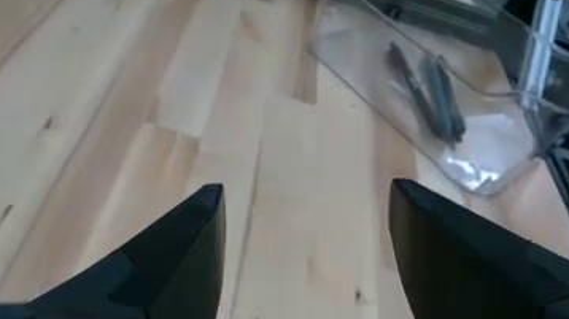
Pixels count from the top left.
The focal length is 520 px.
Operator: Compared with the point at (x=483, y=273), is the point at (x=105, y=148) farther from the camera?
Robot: yes
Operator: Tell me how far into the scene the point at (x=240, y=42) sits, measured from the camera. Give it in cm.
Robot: around 48.0 centimeters
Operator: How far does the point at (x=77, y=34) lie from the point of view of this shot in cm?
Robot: around 41.1 centimeters
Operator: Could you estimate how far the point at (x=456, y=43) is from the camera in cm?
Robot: around 62.0 centimeters
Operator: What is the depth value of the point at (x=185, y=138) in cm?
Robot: around 36.9 centimeters
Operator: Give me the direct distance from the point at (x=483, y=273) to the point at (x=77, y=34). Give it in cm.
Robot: around 41.1 centimeters
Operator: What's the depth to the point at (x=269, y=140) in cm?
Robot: around 39.7 centimeters
